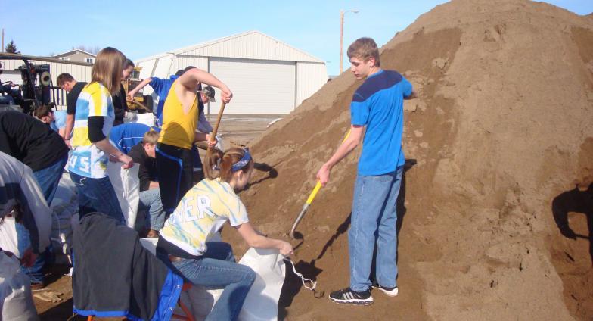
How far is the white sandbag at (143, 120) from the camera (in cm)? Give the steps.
Opposite edges: (135, 119), (154, 119)
True size ≈ 29.5 cm
Size in the image = 154 − 135 = 19 px
Focal length ≈ 520 px
Depth = focal length × true size ÷ size in the image = 520 × 29.5 ÷ 19 = 807.4 cm
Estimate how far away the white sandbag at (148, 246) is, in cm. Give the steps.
Opposite edges: (139, 240), (158, 240)
True size ≈ 12.0 cm
Size in the image = 158 − 139 = 19 px
Depth = focal length × true size ÷ size in the image = 520 × 12.0 ÷ 19 = 328.4 cm
